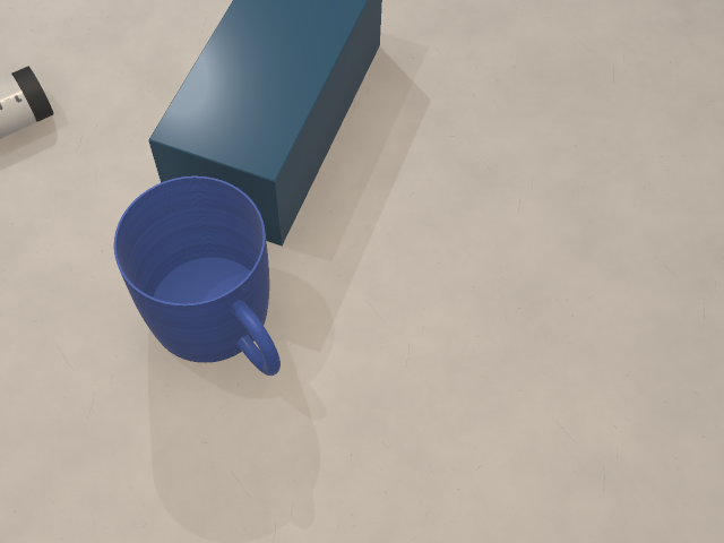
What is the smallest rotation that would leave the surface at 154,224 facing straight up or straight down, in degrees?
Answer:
89
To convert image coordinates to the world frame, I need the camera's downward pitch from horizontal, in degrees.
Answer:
61
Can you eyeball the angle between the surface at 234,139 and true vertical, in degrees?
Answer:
90
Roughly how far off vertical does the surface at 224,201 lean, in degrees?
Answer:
1
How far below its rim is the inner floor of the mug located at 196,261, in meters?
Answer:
0.10
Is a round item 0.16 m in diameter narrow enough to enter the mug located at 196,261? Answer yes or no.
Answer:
no
